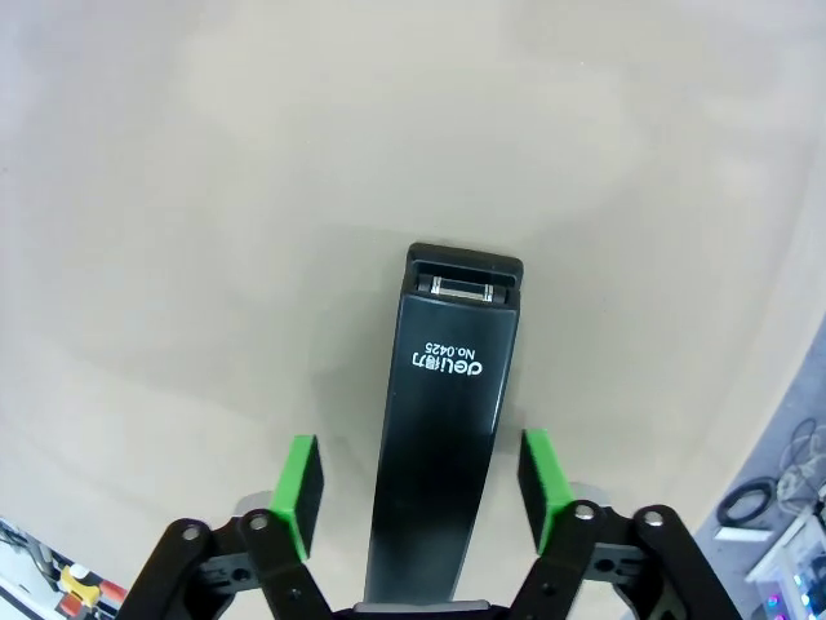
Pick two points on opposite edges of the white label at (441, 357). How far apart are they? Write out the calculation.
True size ≈ 1.5 cm
Edge pixels: (415, 353), (481, 364)
Size in the image = √((481 − 415)² + (364 − 353)²) = 67 px
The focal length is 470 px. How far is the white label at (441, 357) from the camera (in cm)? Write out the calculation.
Depth = focal length × true size ÷ size in the image = 470 × 1.5 ÷ 67 = 10.5 cm
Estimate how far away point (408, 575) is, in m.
0.13
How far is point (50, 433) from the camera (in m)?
0.22
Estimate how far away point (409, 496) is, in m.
0.12
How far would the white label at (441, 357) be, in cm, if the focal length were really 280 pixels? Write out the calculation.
Depth = focal length × true size ÷ size in the image = 280 × 1.5 ÷ 67 = 6.3 cm
